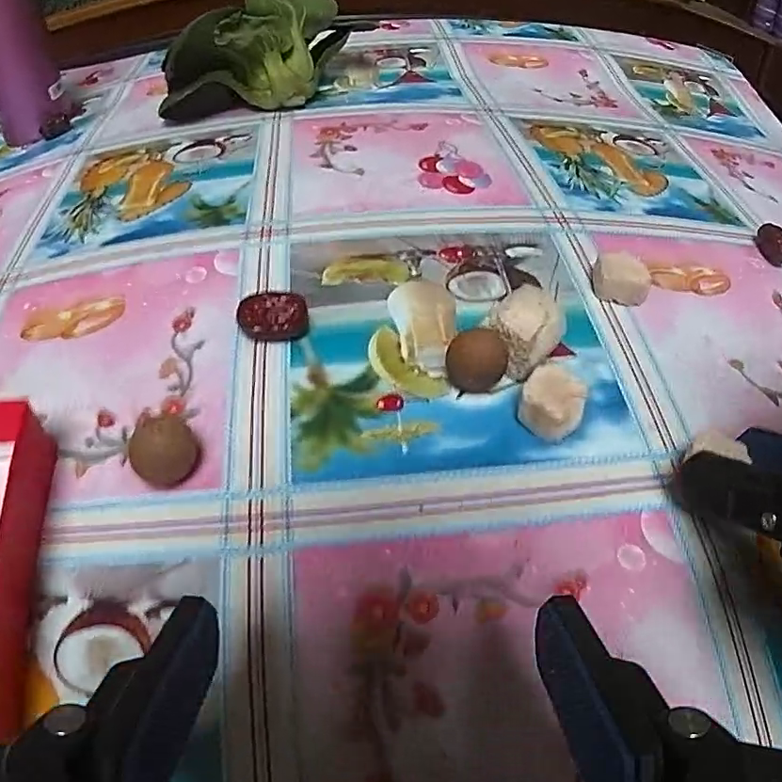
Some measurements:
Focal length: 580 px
Q1. With a dark bar growing down from the image's top, would the smooth brown nut-like ball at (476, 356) stay uncovered longer than the purple cylindrical flask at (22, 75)?
A1. yes

Q2. Working leftmost-first in the camera view, which should be grasped before the other, the purple cylindrical flask or the smooth brown nut-like ball?
A2. the purple cylindrical flask

Q3. If the purple cylindrical flask were pushed directly away from the centre of the photo, which way would it move in the image, right or left?
A3. left

